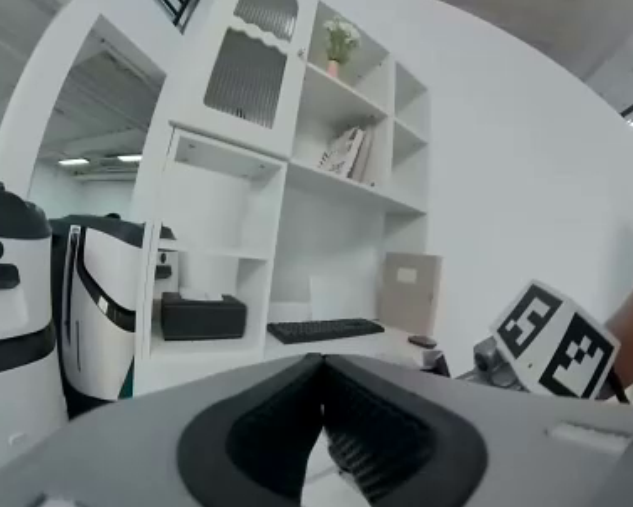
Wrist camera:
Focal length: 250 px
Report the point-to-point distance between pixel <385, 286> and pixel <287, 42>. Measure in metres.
Roughly 0.974 m
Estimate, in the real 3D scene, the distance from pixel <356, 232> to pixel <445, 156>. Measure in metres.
Roughly 0.541 m
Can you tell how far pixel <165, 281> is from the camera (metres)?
Roughly 1.202 m
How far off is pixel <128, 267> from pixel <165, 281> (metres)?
Roughly 0.250 m
